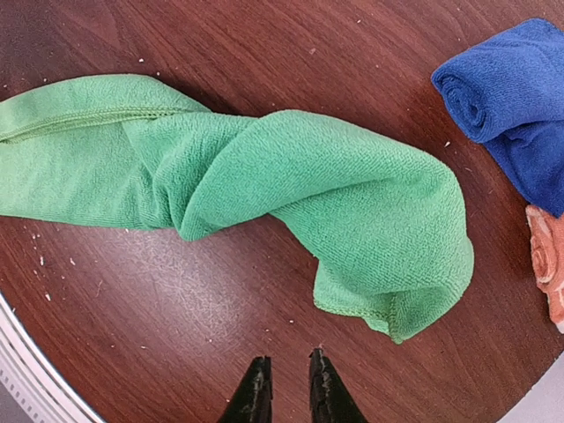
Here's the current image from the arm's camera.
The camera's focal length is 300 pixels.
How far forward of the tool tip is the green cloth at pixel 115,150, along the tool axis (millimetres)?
115 millimetres
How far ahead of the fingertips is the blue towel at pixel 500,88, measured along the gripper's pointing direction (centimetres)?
7.7 centimetres
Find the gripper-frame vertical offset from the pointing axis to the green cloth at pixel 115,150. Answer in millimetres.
53 millimetres up
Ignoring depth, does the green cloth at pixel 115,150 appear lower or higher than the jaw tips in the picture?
higher
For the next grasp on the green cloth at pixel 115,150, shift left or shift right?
left
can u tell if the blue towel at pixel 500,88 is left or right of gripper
right
